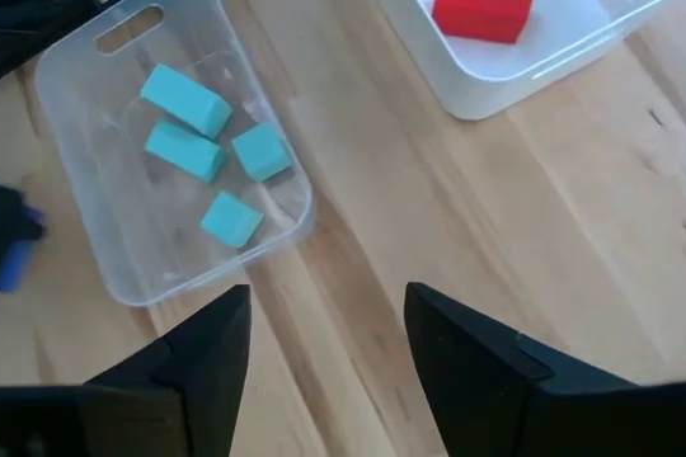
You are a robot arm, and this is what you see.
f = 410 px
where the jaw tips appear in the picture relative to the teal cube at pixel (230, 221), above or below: below
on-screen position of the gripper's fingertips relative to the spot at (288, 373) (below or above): above
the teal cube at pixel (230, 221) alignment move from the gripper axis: 5.5 cm left, 4.1 cm down
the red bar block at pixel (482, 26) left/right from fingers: 12.0 cm right
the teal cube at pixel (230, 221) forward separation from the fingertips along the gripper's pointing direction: 18.0 cm
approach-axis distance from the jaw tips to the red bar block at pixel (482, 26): 22.2 cm
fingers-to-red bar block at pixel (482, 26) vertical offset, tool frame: 8.9 cm up
